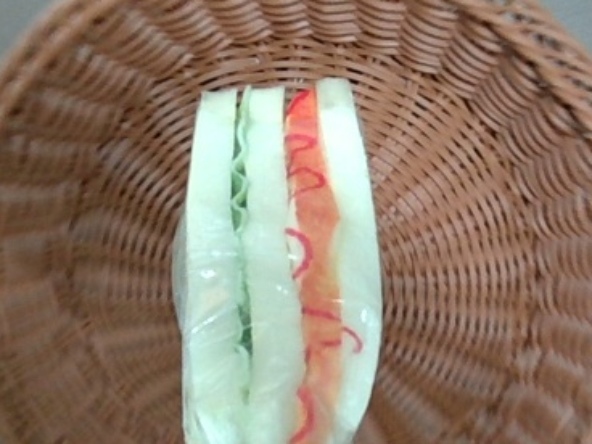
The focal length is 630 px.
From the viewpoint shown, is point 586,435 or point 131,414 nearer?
point 586,435

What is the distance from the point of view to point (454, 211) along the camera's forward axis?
279mm

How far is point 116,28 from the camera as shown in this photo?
0.250 m

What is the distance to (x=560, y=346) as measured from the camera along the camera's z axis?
0.874 feet

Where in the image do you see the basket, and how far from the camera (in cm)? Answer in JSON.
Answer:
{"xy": [513, 282], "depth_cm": 28.0}

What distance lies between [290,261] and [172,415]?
0.181 metres

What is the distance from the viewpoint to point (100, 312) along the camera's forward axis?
30.2cm

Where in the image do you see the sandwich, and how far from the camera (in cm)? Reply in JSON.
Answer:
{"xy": [277, 348], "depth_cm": 15.0}

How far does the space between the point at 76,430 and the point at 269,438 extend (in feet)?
0.611

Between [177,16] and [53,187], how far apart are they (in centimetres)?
9.4

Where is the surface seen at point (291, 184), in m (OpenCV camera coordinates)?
(-0.001, -0.010, 0.171)

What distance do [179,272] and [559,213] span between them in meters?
0.170

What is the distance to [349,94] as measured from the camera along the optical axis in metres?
0.191

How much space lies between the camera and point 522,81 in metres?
0.237

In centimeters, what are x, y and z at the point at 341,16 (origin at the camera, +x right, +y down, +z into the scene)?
(1.9, -8.2, 25.8)

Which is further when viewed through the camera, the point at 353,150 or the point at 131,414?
the point at 131,414

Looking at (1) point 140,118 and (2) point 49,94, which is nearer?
(2) point 49,94

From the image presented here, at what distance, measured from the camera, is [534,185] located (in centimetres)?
26.8

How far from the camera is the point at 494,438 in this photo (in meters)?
0.282
